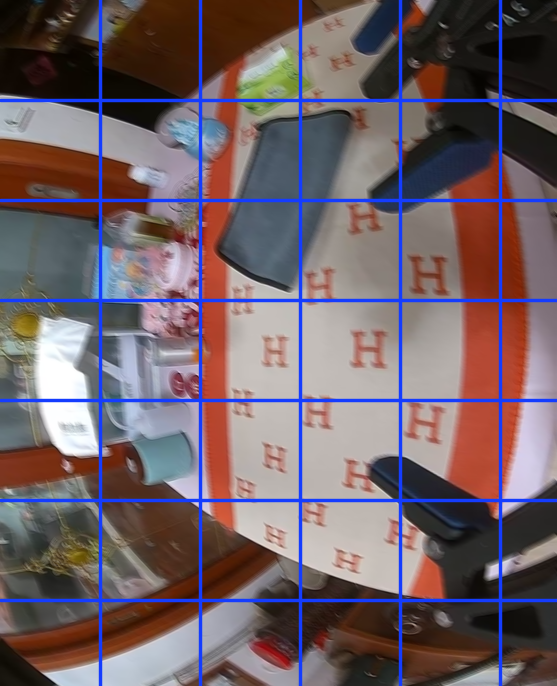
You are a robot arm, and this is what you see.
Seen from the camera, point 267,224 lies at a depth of 436 mm.
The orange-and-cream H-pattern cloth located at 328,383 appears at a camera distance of 388 mm.
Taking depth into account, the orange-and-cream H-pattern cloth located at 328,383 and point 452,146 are 349 mm apart.
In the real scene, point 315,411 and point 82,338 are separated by 454 mm, point to point.
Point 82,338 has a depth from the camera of 474 mm.
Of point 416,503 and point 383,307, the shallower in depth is point 416,503.
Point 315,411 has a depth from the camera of 400 mm.
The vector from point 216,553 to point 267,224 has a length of 1292 mm.
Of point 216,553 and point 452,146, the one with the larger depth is point 216,553.
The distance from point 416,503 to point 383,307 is 291 mm.
